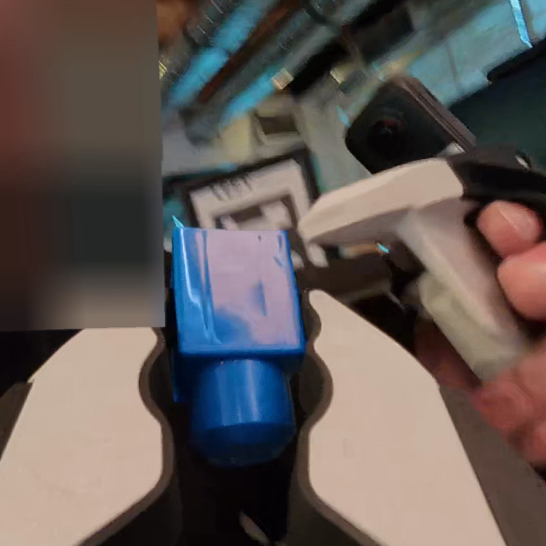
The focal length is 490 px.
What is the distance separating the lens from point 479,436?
0.274 feet

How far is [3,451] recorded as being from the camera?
7.3 cm

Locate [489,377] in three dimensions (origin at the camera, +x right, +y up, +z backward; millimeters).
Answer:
(79, -40, -186)

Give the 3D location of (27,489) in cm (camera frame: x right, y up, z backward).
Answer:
(-3.7, -3.2, -6.7)

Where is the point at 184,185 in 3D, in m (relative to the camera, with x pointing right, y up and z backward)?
(-0.166, 0.150, -0.898)

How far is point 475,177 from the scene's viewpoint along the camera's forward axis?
16.6 centimetres

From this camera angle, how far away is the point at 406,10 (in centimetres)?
482.3

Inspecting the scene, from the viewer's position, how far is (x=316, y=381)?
0.10 m

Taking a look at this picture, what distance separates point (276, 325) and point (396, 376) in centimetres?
3.3

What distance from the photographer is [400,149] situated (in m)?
0.26

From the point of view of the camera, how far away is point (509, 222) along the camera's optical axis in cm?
16.1

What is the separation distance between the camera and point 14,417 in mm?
79

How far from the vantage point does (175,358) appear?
119 mm
